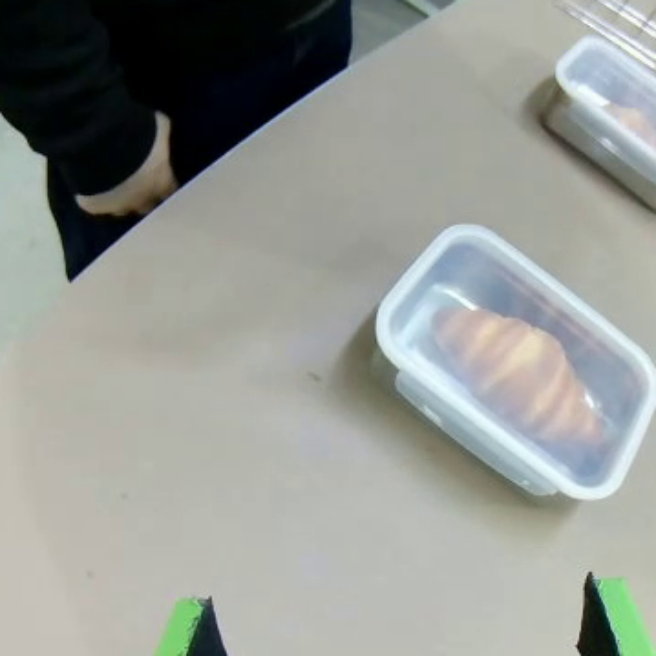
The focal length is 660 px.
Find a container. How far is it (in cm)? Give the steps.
Pixel: (543, 390)
Opposite edges: (402, 277), (631, 460)
Span in pixels = sqrt((631 - 402)**2 + (460 - 277)**2) = 293 px
True span ~ 19.1 cm
Distance from the camera = focal length * true span / span in pixels = 660 * 19.1 / 293 = 43.0 cm
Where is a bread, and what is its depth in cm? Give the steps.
Pixel: (516, 368)
Opposite edges: (435, 313), (600, 428)
Span in pixels = sqrt((600 - 435)**2 + (428 - 313)**2) = 201 px
True span ~ 14.2 cm
Distance from the camera = focal length * true span / span in pixels = 660 * 14.2 / 201 = 46.6 cm
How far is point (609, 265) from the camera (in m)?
0.56
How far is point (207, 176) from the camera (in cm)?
47.1
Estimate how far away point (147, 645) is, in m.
0.35
